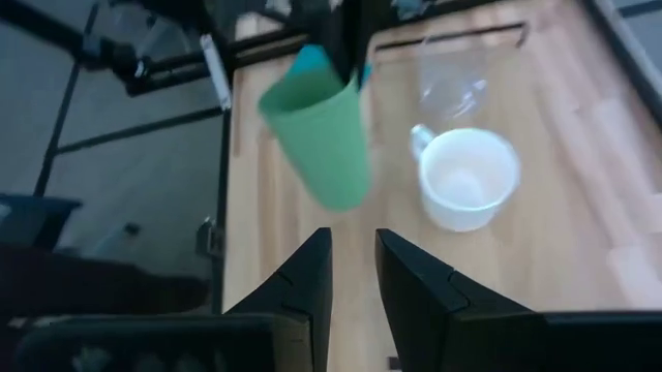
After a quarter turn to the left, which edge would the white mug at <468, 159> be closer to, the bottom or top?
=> top
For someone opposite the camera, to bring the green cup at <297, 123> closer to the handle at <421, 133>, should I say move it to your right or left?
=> left
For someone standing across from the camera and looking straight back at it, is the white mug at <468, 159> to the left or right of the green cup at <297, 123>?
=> left
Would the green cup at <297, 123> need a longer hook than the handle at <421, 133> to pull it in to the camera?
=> no
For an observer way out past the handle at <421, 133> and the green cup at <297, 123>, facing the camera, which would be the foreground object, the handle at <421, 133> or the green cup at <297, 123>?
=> the handle
